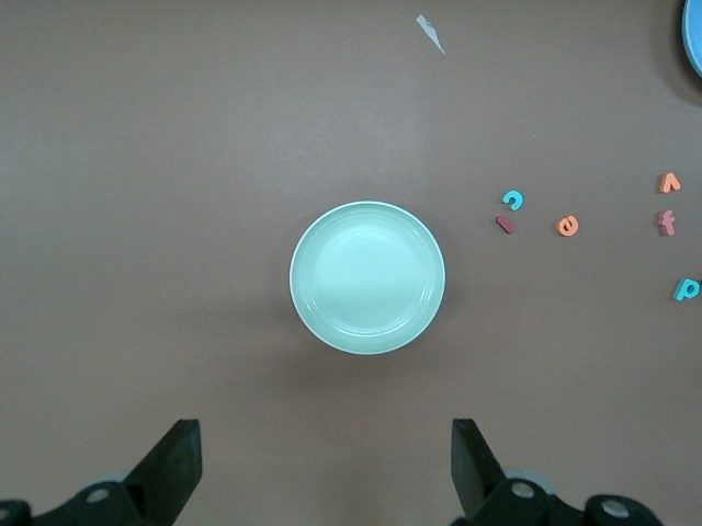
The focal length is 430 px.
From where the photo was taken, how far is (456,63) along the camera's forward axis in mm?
529

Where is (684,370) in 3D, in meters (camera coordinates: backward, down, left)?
(-0.592, 0.145, -0.464)

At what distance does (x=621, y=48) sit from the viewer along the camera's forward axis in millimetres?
530

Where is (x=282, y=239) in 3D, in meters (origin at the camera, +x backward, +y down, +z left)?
(-0.555, -0.037, 0.094)

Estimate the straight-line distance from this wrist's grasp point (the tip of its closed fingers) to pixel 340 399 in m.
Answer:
0.440

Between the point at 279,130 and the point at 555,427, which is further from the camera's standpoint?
the point at 555,427

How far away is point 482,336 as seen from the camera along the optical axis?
57.9 cm

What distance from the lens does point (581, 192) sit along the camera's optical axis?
21.84 inches

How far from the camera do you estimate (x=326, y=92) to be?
53.1cm

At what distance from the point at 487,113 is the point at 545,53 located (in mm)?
102

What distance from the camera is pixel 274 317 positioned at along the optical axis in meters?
0.569

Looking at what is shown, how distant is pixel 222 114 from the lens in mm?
532

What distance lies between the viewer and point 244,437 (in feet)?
1.944

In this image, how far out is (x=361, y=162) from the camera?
0.544 metres

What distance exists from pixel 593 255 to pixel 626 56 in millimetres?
255

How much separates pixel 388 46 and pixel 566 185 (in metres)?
0.290

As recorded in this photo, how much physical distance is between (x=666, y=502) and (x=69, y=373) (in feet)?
2.852

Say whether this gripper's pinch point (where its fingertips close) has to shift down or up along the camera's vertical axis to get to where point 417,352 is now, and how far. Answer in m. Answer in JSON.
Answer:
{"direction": "down", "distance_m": 0.053}

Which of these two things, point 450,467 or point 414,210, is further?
point 450,467

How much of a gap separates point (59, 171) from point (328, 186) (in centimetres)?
34.3

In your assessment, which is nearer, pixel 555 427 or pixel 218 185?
pixel 218 185

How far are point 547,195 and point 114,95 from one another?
1.858 feet

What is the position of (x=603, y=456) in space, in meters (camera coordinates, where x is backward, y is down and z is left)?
(-0.607, 0.272, -0.360)

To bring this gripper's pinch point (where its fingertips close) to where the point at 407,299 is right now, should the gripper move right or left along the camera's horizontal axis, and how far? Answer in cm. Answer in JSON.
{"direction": "right", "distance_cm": 8.0}

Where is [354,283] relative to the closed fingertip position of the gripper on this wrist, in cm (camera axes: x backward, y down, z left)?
(-39.5, -4.2, -1.1)
